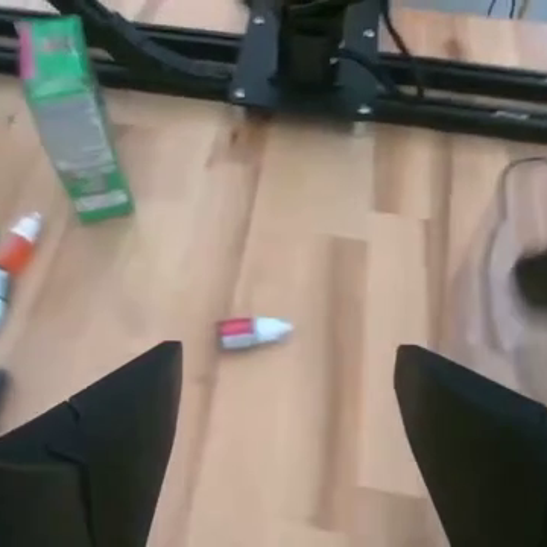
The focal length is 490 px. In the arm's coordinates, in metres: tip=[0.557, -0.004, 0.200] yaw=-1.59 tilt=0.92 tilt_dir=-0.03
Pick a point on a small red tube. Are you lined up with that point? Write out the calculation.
Small red tube: at (256, 330)
Going straight down, the gripper lands at: (267, 497)
Error right in the image ≈ -0.007 m
Error up in the image ≈ 0.098 m
Image right, in the arm's axes = (cos(yaw), sin(yaw)) = (cos(-1.59), sin(-1.59)) = (-0.019, -1.000)
Image up, in the arm's axes = (-sin(yaw), cos(yaw)) = (1.000, -0.019)
Move = error right × image right + error up × image up = -0.007 × (-0.019, -1.000) + 0.098 × (1.000, -0.019) = (0.098, 0.005) m
New position = tip + move = (0.557, -0.004) + (0.098, 0.005) = (0.655, 0.001) m
Length of the move = √(0.098² + 0.005²) = 0.098 m
Lined up (within 0.02 m)? 0.098 ≥ 0.02, so no
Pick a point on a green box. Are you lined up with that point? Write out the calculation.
Green box: at (75, 137)
Going straight down, the gripper lands at: (267, 497)
Error right in the image ≈ -0.120 m
Error up in the image ≈ 0.194 m
Image right, in the arm's axes = (cos(yaw), sin(yaw)) = (cos(-1.59), sin(-1.59)) = (-0.019, -1.000)
Image up, in the arm's axes = (-sin(yaw), cos(yaw)) = (1.000, -0.019)
Move = error right × image right + error up × image up = -0.120 × (-0.019, -1.000) + 0.194 × (1.000, -0.019) = (0.196, 0.116) m
New position = tip + move = (0.557, -0.004) + (0.196, 0.116) = (0.753, 0.112) m
Length of the move = √(0.196² + 0.116²) = 0.228 m
Lined up (within 0.02 m)? 0.228 ≥ 0.02, so no
